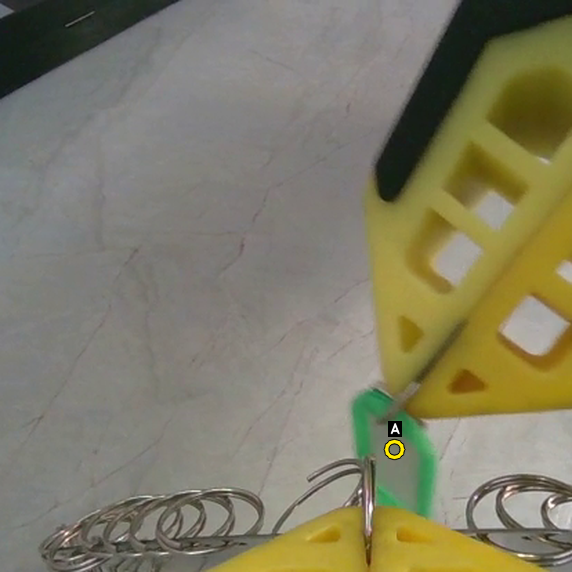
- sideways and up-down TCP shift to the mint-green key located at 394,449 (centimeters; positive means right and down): +0.5, -0.6
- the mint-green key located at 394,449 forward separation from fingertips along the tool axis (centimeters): 1.7
